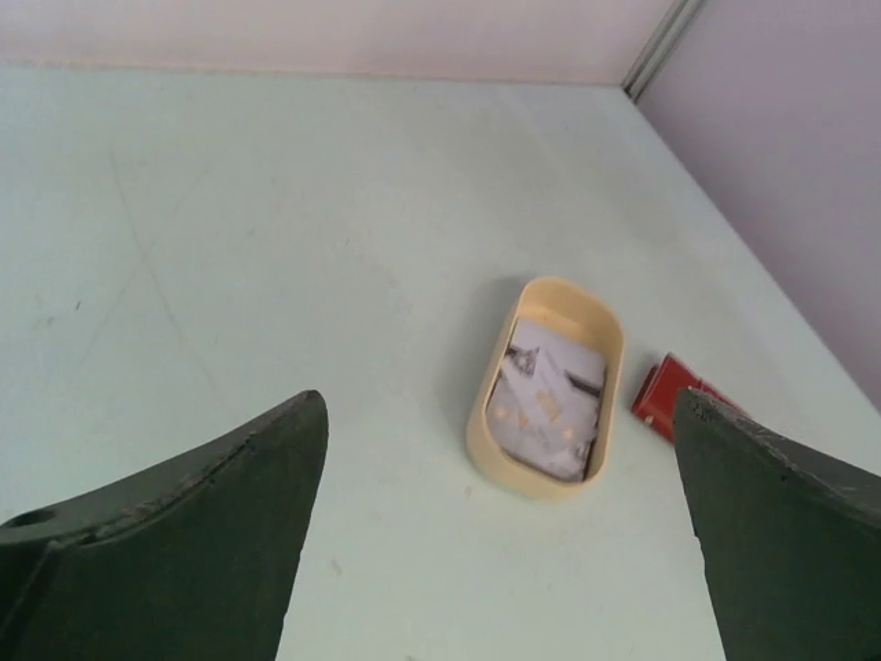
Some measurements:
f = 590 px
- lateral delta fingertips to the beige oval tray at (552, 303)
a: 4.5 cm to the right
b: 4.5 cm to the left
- a
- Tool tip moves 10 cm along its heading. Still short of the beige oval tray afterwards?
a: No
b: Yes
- b
